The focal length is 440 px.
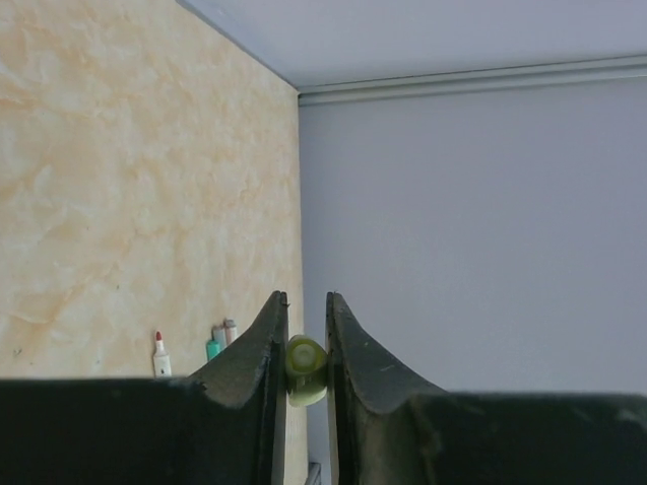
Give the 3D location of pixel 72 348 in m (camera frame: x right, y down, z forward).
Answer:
(-0.164, 0.069, 0.278)

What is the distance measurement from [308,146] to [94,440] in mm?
814

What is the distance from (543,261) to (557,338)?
13.4 cm

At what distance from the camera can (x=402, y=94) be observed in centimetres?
76.3

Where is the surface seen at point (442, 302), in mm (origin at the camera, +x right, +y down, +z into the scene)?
(211, 108, 792)

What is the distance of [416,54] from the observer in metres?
0.629

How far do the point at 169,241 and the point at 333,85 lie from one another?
1.674ft

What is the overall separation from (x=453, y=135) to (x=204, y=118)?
1.538ft

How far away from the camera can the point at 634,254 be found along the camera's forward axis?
711 mm

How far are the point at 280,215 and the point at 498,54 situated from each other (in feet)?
1.286

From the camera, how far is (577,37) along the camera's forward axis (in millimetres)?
582

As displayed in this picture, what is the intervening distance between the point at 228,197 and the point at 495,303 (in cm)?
51.5

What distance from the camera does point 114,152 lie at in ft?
1.031

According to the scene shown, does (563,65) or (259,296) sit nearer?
(259,296)

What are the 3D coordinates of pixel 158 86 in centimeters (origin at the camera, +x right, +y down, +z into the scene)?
(-14.0, -13.2, 36.5)

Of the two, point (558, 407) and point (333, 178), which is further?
point (333, 178)

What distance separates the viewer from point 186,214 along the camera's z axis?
0.409 meters

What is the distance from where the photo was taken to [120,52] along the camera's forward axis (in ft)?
1.044

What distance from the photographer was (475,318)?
2.560ft

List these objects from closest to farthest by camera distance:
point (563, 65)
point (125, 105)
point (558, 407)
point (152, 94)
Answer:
point (558, 407) → point (125, 105) → point (152, 94) → point (563, 65)

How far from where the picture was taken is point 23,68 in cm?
24.1

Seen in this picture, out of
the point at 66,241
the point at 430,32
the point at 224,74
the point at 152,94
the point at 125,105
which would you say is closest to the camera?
the point at 66,241

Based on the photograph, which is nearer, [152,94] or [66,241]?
[66,241]
